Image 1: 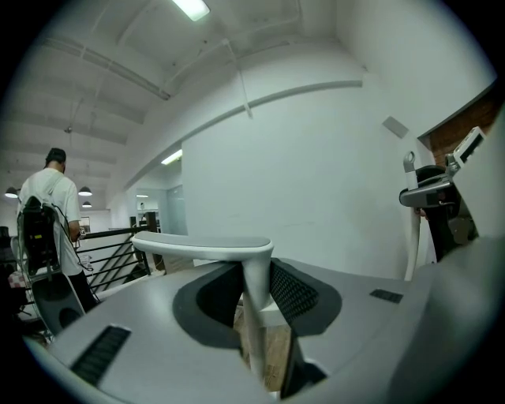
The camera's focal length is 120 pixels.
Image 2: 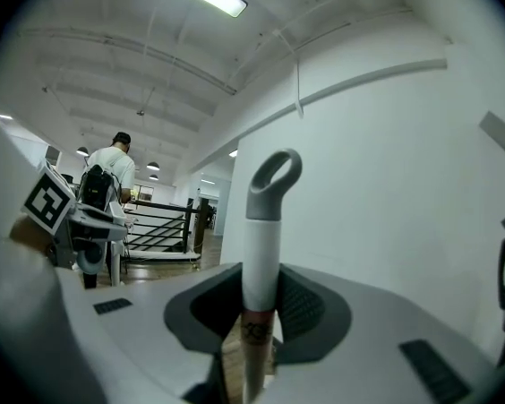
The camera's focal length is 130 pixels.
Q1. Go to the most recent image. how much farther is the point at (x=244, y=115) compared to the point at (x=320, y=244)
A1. Depth difference is 3.2 feet.

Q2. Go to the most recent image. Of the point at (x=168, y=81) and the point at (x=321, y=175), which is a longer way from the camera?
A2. The point at (x=168, y=81), by depth.

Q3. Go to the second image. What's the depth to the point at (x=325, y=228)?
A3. Around 2.5 feet.

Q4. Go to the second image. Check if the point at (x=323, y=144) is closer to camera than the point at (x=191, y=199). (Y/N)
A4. Y

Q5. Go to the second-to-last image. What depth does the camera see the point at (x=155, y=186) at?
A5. Depth: 12.3 feet.

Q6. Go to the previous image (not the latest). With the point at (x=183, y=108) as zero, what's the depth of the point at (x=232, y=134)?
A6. Looks like -0.8 feet.

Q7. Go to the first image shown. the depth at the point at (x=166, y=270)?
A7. Close to 6.5 feet.

